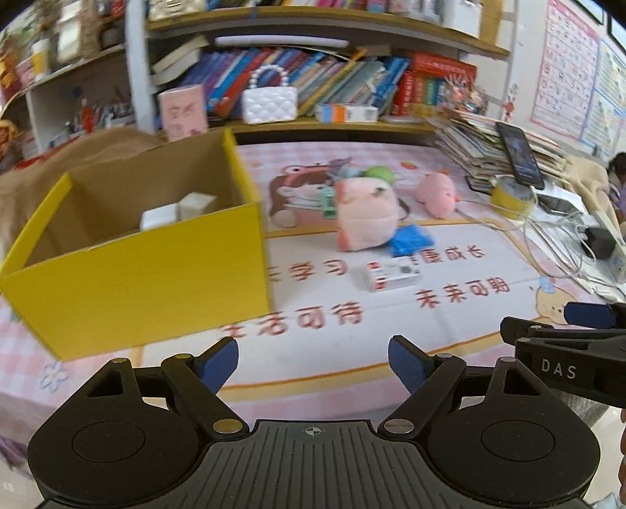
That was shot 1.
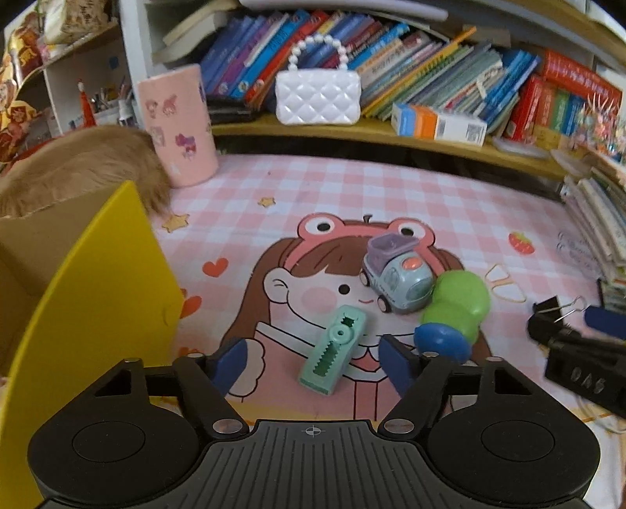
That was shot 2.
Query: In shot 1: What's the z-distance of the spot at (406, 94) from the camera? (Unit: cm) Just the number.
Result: 64.5
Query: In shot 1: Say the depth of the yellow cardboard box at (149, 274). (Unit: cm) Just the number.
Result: 18.5
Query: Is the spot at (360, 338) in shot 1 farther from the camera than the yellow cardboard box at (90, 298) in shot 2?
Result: Yes.
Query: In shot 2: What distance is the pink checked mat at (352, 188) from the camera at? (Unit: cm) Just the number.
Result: 34.6
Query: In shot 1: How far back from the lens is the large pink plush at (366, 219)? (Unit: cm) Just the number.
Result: 30.0
